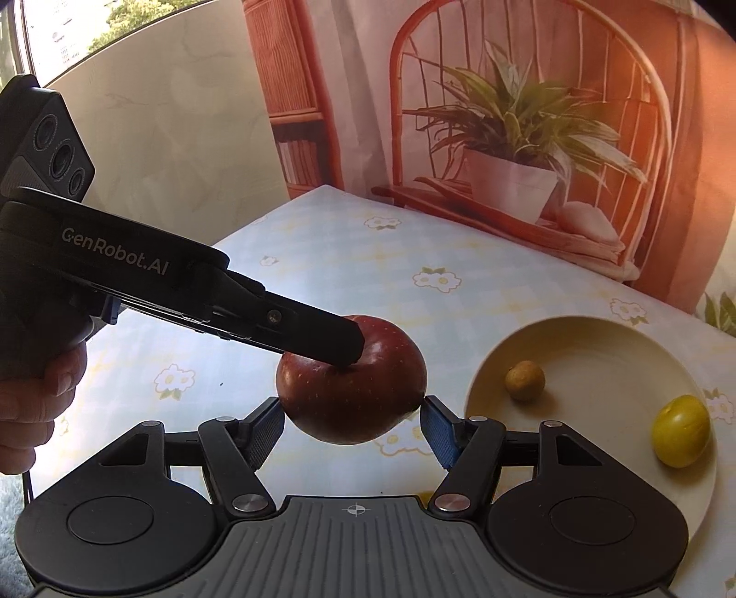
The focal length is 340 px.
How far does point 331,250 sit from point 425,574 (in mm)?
370

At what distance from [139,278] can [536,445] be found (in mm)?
115

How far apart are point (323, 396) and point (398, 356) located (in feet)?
0.100

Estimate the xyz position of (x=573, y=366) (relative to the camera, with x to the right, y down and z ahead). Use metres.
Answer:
(0.166, 0.034, 0.217)

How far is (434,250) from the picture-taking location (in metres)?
0.363

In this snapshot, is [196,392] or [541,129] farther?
[541,129]

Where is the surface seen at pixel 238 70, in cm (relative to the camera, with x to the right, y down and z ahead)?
(-29.8, -66.6, 70.4)

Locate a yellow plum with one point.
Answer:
(680, 430)

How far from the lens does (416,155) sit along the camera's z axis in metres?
0.504

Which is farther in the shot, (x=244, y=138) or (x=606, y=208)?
(x=244, y=138)

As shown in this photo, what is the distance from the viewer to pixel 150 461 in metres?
0.065

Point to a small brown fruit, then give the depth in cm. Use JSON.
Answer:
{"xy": [525, 381], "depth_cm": 19.7}

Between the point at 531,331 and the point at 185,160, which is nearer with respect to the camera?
the point at 531,331

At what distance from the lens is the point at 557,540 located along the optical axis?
4.2cm

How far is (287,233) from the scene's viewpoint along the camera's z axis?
44.1 cm

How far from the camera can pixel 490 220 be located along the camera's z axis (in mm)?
478

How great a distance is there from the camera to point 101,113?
25.49 inches

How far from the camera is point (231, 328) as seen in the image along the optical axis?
0.099 m

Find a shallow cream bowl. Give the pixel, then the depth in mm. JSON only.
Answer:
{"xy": [594, 331], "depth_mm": 221}

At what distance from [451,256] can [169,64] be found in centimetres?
90.4
